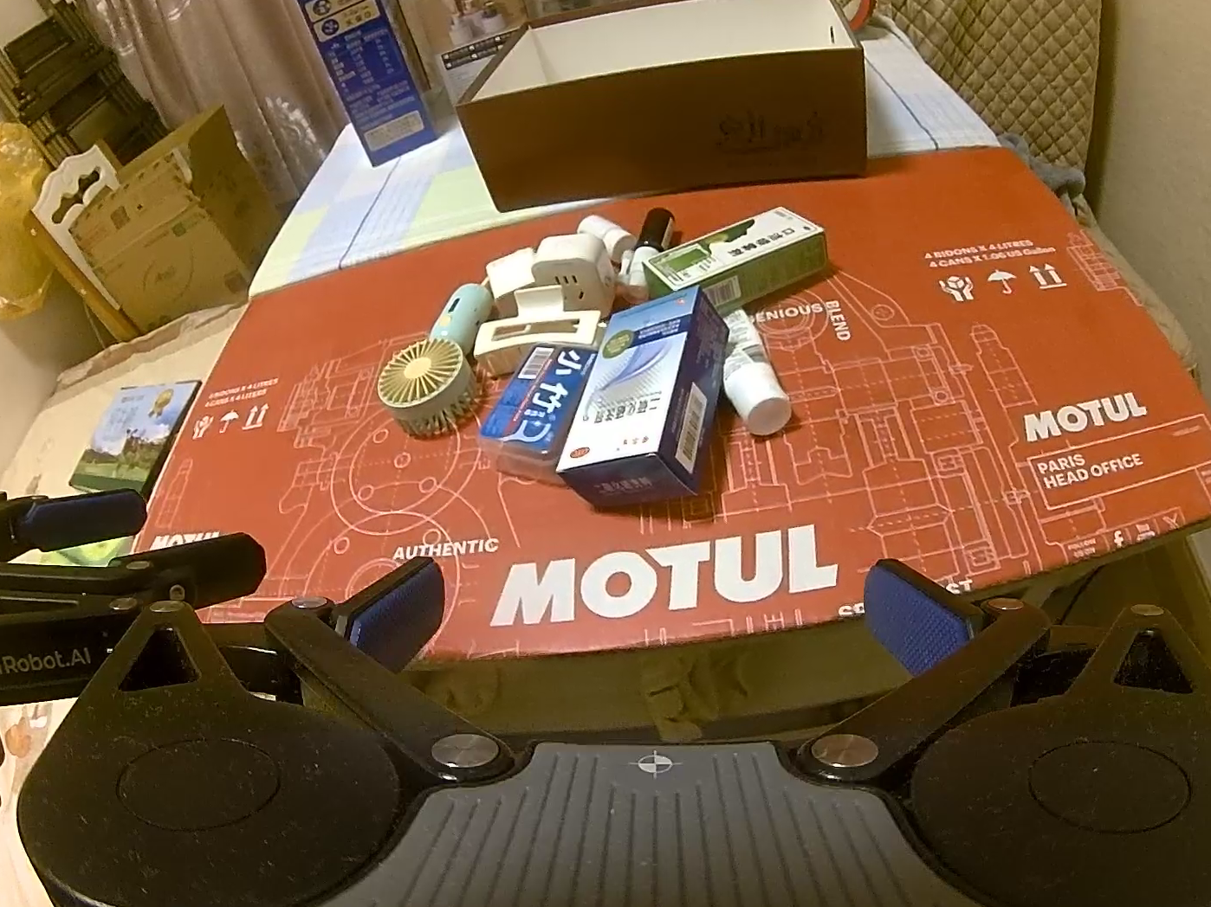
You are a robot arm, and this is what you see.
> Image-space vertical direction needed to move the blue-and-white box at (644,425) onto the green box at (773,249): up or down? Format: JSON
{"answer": "up"}
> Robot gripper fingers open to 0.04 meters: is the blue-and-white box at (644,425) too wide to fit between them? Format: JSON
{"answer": true}
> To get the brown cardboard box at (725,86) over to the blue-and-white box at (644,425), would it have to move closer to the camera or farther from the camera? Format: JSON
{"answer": "closer"}
